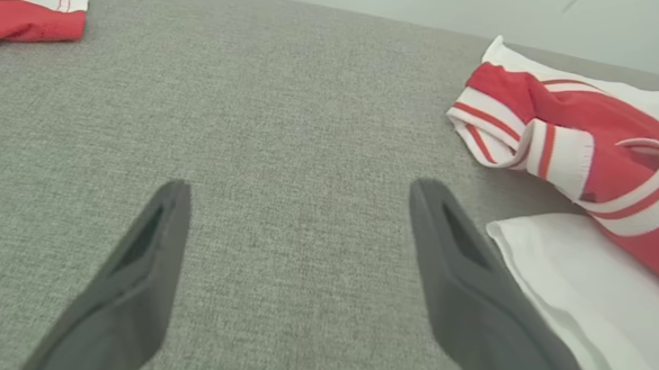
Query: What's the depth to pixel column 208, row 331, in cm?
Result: Maybe 17.8cm.
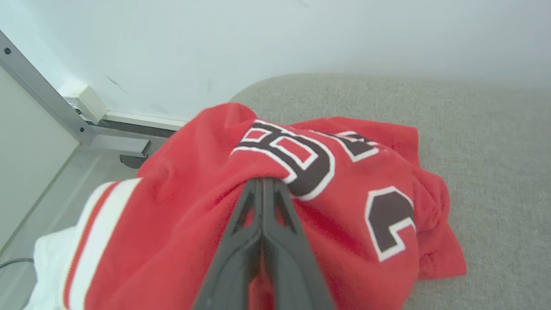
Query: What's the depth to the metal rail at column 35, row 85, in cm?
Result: Maybe 61.2cm.
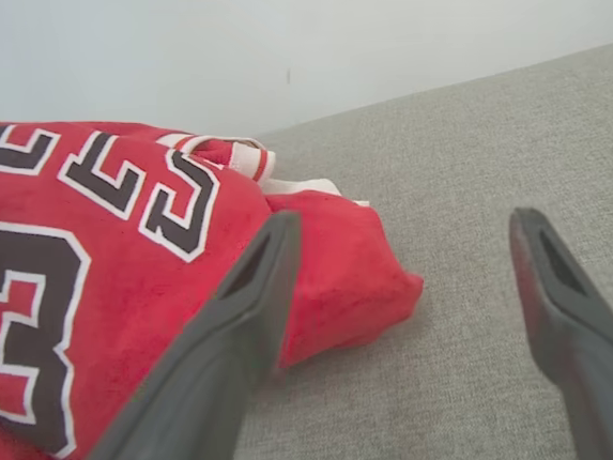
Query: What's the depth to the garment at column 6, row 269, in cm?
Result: Maybe 19.7cm.
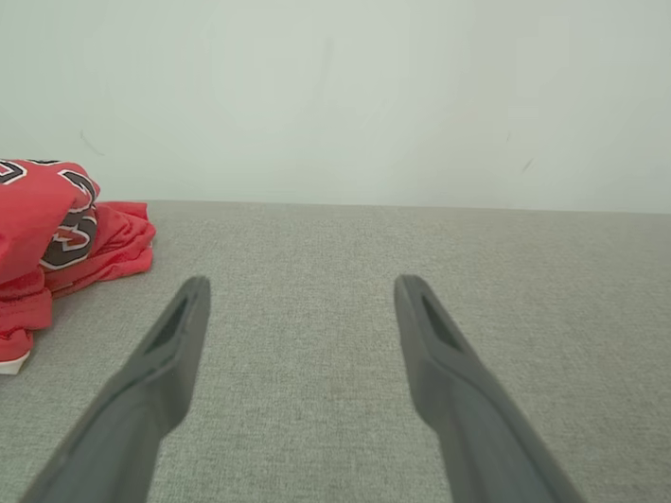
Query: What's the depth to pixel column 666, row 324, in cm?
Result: Maybe 29.8cm.
